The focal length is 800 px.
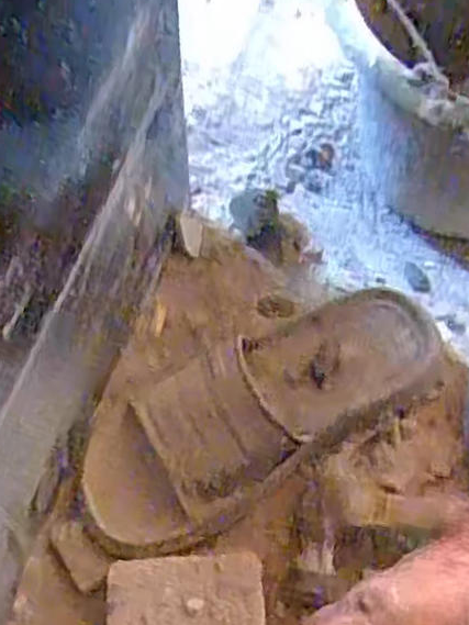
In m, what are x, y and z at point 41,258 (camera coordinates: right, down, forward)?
(-0.129, -0.035, 0.546)

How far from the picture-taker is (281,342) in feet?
1.872

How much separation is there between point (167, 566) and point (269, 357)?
17.4cm

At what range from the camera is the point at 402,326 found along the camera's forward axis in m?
0.583

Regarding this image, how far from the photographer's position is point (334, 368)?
1.885 ft

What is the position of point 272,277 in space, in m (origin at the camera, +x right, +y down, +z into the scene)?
(0.030, -0.026, 0.629)

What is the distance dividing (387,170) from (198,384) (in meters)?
0.263

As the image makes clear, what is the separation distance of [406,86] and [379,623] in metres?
0.329

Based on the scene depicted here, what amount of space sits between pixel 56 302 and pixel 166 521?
0.555ft

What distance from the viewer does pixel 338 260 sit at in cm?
63.4

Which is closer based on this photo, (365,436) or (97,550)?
(97,550)

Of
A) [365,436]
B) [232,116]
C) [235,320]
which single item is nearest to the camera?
[365,436]

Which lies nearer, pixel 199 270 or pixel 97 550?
pixel 97 550

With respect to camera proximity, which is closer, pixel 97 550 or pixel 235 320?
pixel 97 550

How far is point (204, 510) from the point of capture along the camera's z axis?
1.604ft

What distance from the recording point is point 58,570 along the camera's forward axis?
48.2 centimetres

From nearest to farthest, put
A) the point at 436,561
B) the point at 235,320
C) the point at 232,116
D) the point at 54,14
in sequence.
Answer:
the point at 436,561 → the point at 54,14 → the point at 235,320 → the point at 232,116

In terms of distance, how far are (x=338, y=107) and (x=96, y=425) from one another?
1.209ft

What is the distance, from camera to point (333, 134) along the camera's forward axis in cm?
69.1

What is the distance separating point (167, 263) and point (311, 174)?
15.2 centimetres

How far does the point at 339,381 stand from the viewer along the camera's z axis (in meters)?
0.577

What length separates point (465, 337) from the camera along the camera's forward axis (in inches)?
23.72

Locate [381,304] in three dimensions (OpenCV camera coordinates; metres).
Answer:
(0.106, -0.005, 0.577)
